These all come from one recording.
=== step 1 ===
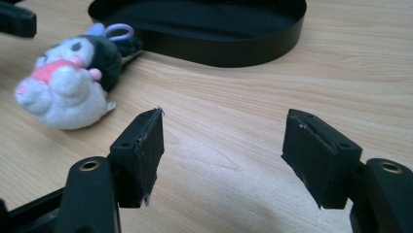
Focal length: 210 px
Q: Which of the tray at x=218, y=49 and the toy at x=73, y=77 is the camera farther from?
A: The tray.
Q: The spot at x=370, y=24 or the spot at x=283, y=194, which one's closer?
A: The spot at x=283, y=194.
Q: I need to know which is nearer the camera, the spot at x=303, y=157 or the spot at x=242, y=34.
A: The spot at x=303, y=157.
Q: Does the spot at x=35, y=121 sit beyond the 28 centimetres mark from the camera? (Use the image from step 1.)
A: No.
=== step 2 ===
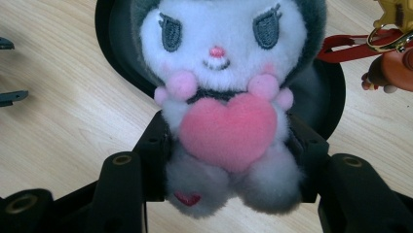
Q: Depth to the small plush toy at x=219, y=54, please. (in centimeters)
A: 6.3 centimetres.
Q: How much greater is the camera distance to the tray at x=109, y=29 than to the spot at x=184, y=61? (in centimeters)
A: 18.9 centimetres.
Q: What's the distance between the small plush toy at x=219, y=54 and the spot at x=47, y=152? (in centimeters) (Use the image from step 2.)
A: 30.9 centimetres.
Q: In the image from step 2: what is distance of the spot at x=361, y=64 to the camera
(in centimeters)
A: 24.9 centimetres.
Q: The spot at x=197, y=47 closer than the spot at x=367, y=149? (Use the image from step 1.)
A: No.
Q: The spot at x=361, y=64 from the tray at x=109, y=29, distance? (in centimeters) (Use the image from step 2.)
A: 30.6 centimetres.
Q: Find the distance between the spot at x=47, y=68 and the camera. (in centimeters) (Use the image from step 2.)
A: 27.0 centimetres.
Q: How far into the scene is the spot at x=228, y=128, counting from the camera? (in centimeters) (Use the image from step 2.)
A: 6.1 centimetres.
